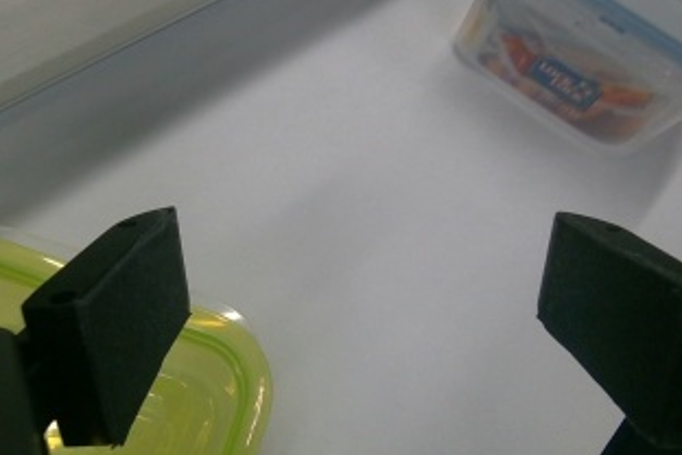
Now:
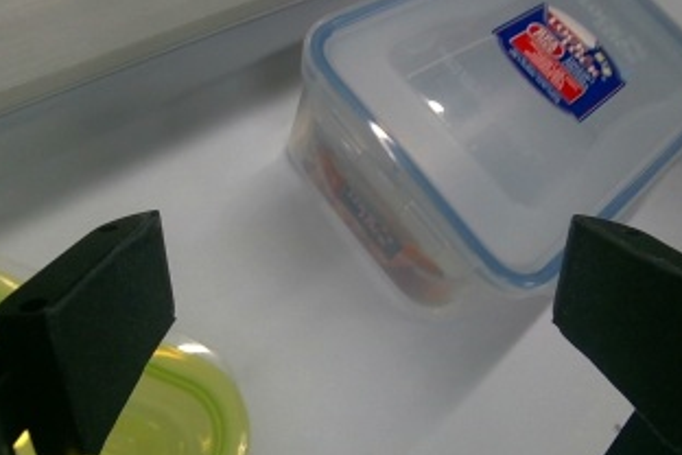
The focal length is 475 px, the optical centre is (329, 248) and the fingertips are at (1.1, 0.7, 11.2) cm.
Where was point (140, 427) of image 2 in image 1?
[171, 386]
